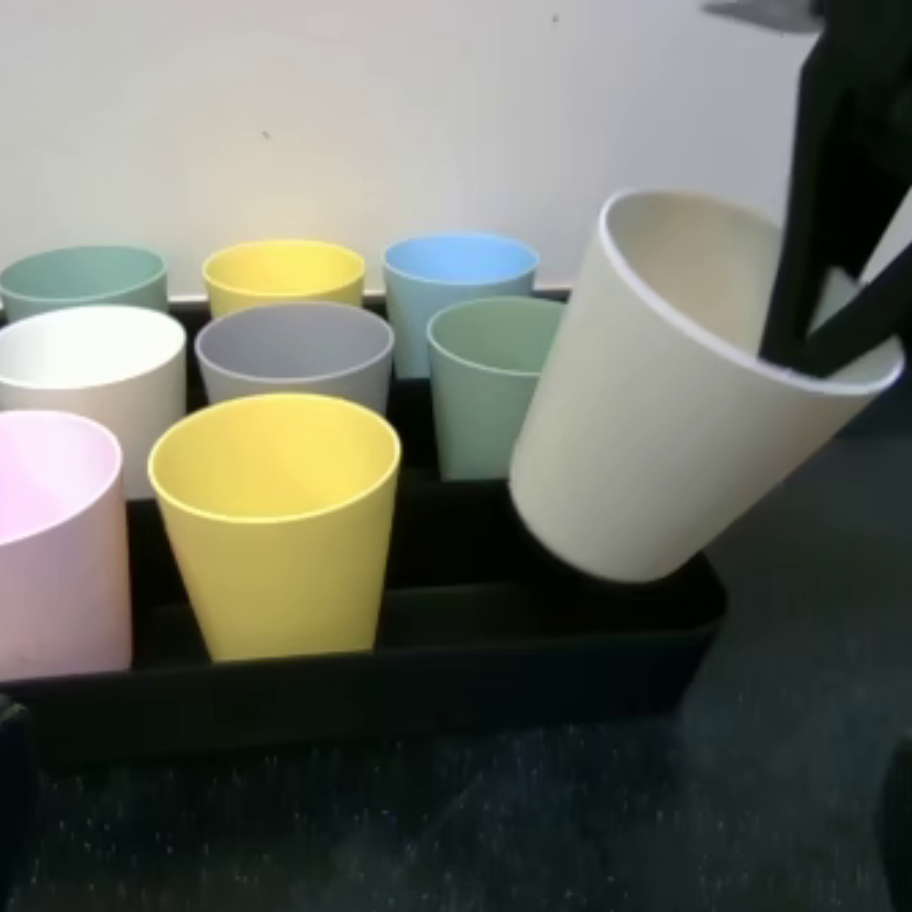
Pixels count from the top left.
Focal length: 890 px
[INFO] the yellow cup at (272, 521) width (real): 0.06 meters
[INFO] dist the white cup at (675, 384) to the yellow cup at (272, 521): 0.11 meters
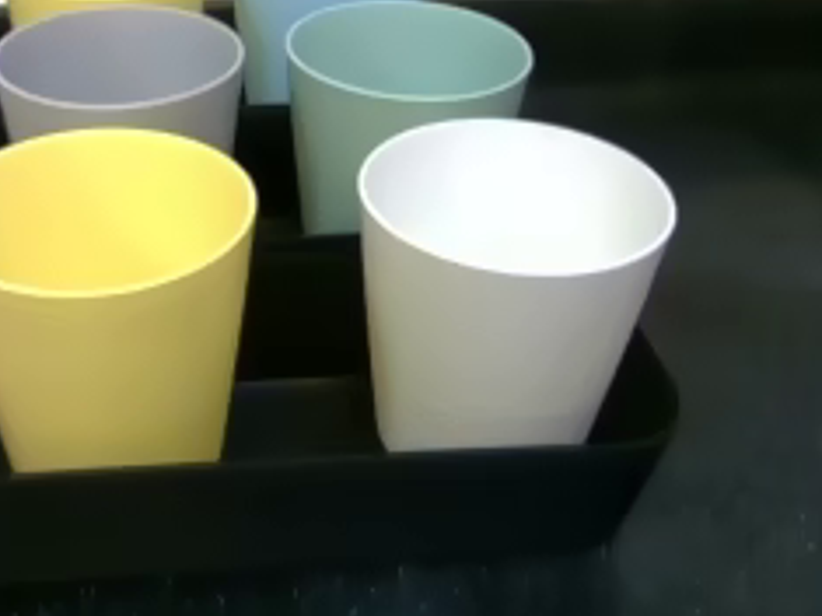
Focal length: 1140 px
[INFO] the white cup width (real): 0.06 meters
[INFO] dist the white cup at (519, 285) to the black tray at (218, 505): 0.09 meters
